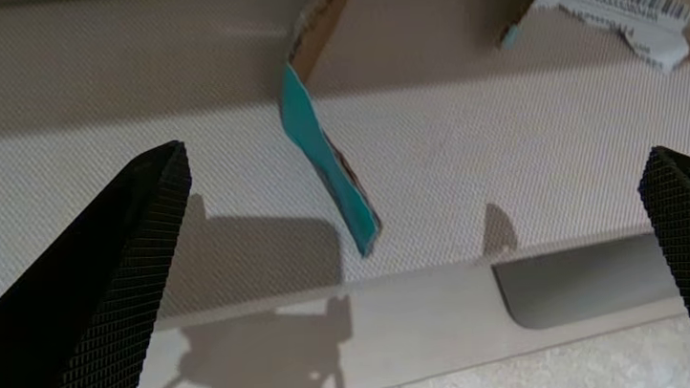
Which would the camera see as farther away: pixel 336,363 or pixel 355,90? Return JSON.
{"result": "pixel 336,363"}

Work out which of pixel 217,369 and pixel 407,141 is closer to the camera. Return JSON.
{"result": "pixel 407,141"}

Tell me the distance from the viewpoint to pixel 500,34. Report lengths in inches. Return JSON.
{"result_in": 11.2}

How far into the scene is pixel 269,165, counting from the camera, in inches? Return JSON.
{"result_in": 9.4}

